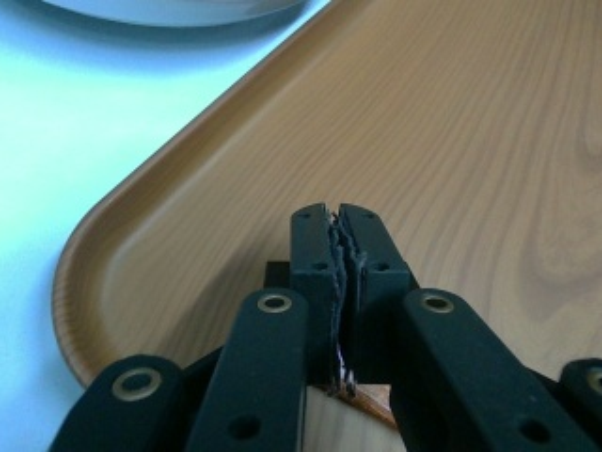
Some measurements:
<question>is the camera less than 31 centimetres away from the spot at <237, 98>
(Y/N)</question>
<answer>Y.</answer>
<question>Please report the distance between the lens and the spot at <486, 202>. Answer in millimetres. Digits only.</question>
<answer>145</answer>
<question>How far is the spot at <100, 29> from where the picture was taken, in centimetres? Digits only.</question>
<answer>14.8</answer>
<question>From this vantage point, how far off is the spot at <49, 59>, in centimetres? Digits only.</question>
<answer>13.7</answer>
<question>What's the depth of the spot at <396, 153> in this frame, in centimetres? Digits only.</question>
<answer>14.7</answer>
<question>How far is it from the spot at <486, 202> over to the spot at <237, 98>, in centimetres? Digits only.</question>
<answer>9.3</answer>
